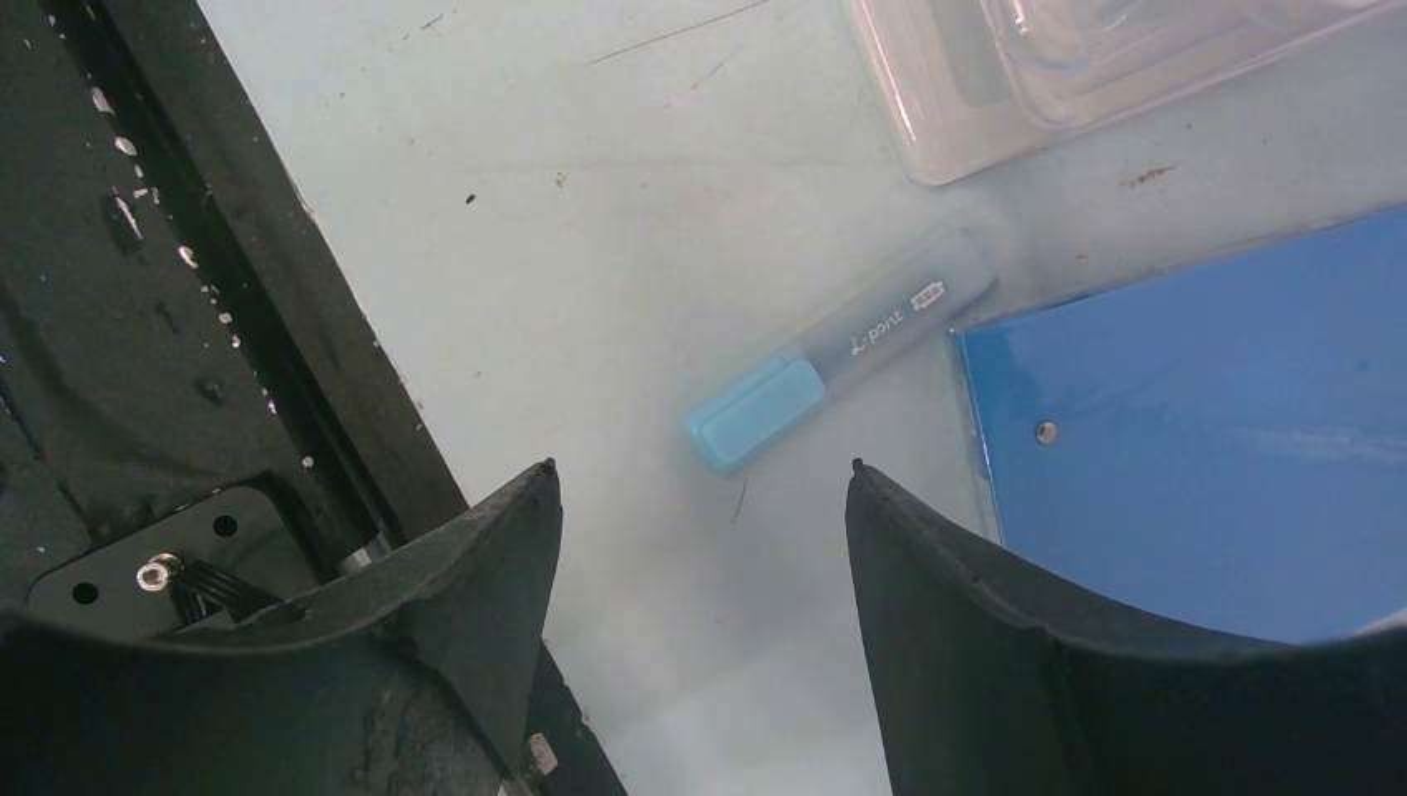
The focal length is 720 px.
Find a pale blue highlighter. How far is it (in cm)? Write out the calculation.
Position in the image: (851, 340)
Opposite edges: (698, 449), (984, 248)
Apparent size = √((984 - 698)² + (449 - 248)²) = 350 px
True size ≈ 11.9 cm
Distance from the camera = focal length · true size / apparent size = 720 · 11.9 / 350 = 24.5 cm
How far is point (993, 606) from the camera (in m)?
0.079
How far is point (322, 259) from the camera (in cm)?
21.5
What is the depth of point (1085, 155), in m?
0.255
